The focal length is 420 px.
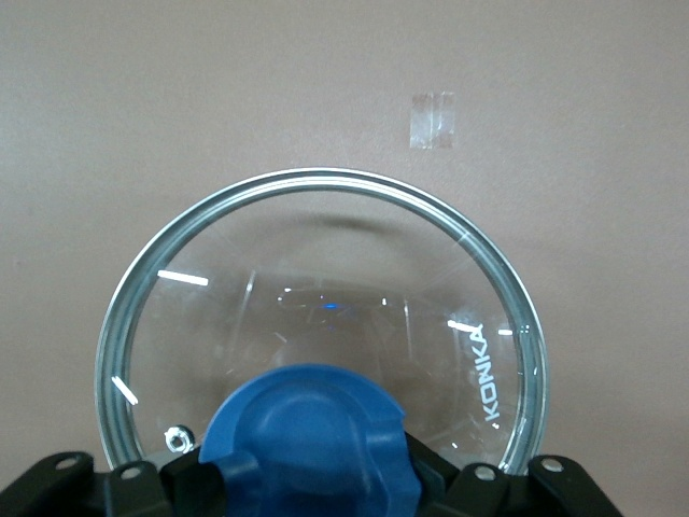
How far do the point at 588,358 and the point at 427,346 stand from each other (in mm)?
90

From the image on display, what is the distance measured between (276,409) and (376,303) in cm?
12.6

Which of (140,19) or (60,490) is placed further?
(140,19)

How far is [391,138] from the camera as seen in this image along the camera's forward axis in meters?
0.229

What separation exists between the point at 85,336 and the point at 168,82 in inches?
6.15

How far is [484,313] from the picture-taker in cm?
23.7

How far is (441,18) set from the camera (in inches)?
8.76

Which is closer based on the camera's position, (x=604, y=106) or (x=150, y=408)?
(x=604, y=106)

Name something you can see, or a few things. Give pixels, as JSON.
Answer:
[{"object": "glass lid", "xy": [323, 280]}]

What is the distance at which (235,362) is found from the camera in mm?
244

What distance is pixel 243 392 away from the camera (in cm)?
11.7

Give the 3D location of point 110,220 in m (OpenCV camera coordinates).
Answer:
(-0.138, -0.025, 0.240)

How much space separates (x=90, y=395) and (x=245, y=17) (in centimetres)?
23.8

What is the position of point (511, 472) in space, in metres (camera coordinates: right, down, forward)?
(0.063, 0.080, 0.158)

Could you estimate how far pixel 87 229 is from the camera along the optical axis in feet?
0.792

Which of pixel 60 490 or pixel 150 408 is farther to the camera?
pixel 150 408

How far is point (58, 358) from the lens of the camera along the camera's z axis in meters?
0.248

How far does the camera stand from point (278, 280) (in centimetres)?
23.9
